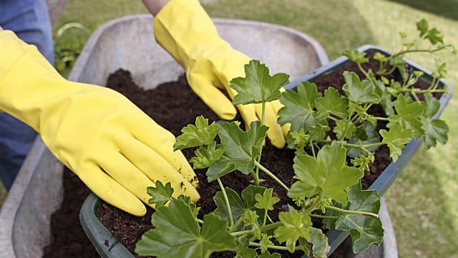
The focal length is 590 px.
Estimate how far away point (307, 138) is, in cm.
80.5
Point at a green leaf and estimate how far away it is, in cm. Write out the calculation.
Position in the image: (324, 174)
Edge pixels: (293, 183), (358, 169)
Apparent size = sqrt((358 - 293)**2 + (183 - 169)**2) = 66 px
Physical size ~ 7.0 cm
Distance from the camera = focal length * physical size / apparent size = 590 * 7.0 / 66 = 62.6 cm
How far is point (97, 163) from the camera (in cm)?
77.5
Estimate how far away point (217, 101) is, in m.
0.913
